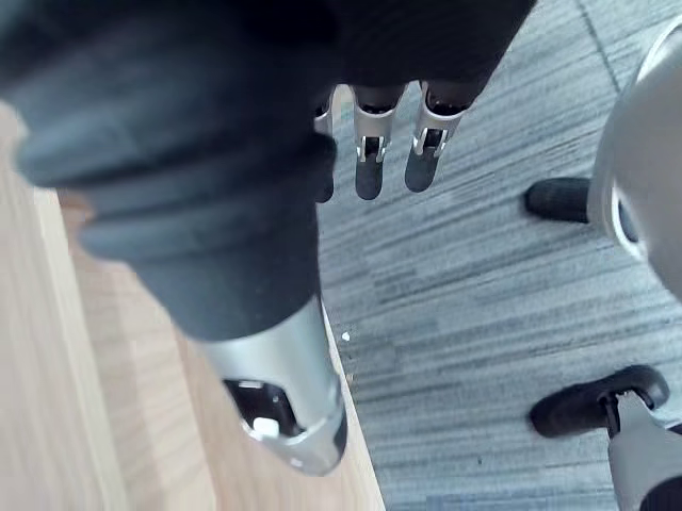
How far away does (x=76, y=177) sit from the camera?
1.67 inches

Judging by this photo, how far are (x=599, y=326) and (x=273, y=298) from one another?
0.626 m

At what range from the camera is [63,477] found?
0.896 ft

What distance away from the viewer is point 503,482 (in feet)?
1.829

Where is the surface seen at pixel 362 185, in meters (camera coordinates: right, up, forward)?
(0.021, 0.053, 0.211)

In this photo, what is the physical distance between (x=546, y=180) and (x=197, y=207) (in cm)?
62.0

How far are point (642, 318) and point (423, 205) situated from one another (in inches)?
14.68

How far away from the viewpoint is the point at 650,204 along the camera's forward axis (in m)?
0.225

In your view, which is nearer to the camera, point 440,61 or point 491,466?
point 440,61

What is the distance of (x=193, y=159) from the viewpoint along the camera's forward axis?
0.130ft

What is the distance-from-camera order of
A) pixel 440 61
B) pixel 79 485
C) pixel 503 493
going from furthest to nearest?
1. pixel 503 493
2. pixel 79 485
3. pixel 440 61

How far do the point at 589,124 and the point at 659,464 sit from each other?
470mm

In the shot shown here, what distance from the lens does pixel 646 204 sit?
0.750 feet

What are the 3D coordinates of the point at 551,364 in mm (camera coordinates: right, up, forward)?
(362, -159, 528)

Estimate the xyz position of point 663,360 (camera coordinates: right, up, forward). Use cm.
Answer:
(49.3, -13.8, 46.9)

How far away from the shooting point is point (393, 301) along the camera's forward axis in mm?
633

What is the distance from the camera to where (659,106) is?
0.637 feet

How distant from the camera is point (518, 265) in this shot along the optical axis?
545 millimetres

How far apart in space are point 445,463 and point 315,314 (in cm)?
67.6

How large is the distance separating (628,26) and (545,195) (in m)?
0.284

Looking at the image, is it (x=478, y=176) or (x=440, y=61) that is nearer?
(x=440, y=61)

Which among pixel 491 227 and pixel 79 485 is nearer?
pixel 79 485

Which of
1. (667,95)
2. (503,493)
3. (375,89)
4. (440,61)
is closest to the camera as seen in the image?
(440,61)
